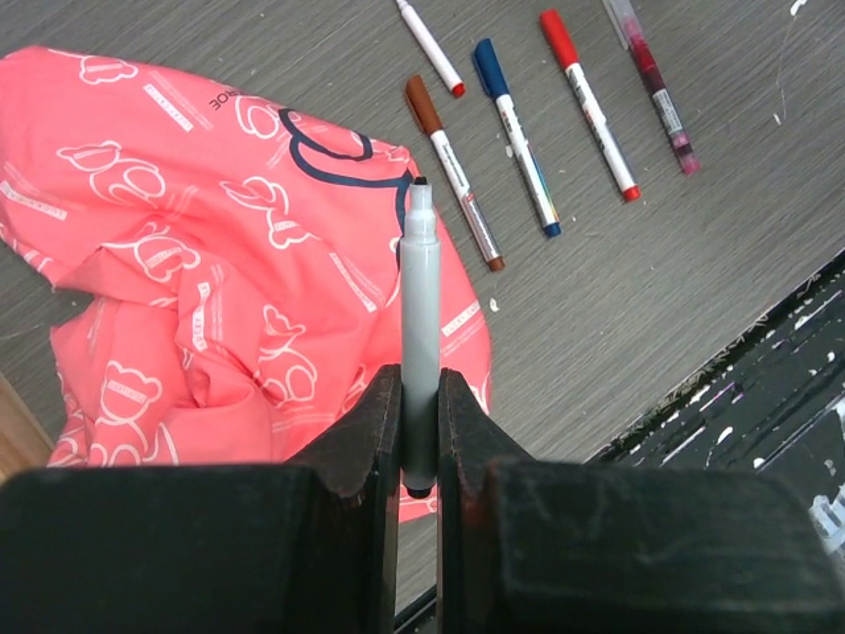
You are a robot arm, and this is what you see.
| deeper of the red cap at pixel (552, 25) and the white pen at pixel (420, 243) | the red cap |
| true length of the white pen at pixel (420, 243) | 3.0 in |
